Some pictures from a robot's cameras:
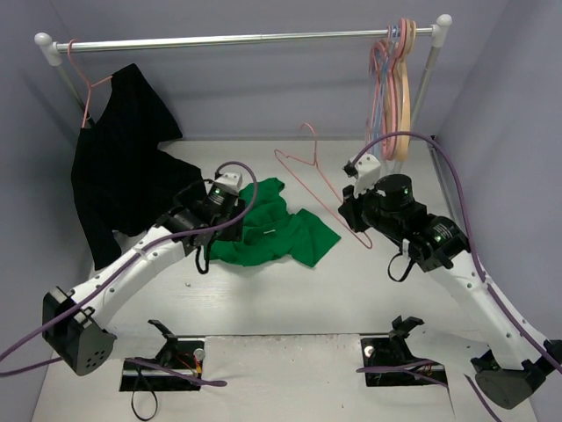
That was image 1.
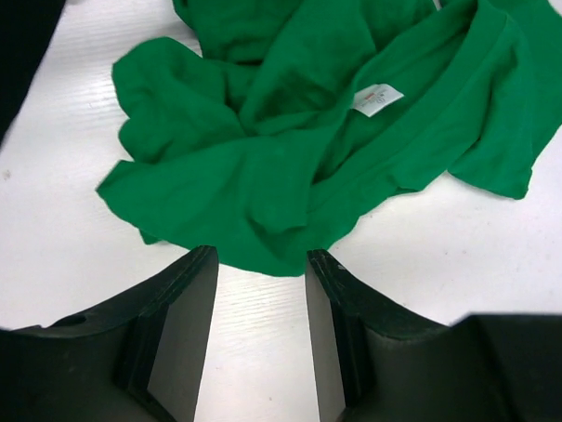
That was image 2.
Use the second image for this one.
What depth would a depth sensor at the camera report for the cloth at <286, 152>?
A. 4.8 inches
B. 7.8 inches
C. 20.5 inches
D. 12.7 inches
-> B. 7.8 inches
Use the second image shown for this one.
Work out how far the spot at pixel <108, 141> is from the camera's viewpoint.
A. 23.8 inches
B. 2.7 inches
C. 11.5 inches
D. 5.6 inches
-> C. 11.5 inches
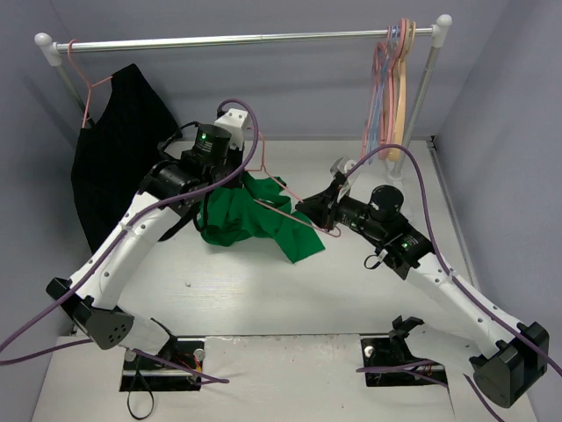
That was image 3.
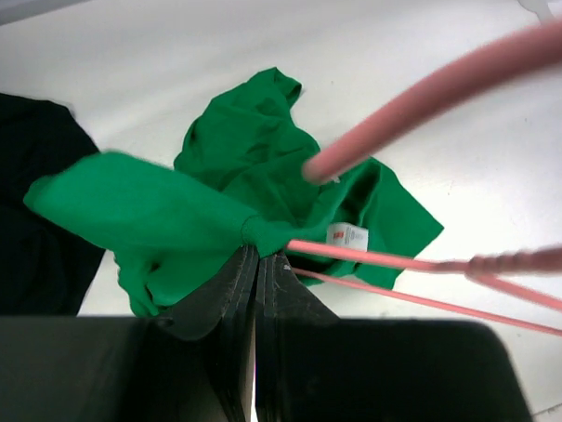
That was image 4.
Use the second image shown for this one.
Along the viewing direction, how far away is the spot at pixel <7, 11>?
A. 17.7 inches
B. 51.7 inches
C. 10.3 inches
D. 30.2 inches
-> C. 10.3 inches
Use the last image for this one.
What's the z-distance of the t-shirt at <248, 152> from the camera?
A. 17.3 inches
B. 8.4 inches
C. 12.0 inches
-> A. 17.3 inches
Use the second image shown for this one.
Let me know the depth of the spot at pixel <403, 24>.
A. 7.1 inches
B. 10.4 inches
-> B. 10.4 inches
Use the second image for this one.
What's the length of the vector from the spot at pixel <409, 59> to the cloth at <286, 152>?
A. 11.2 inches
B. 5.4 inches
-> B. 5.4 inches
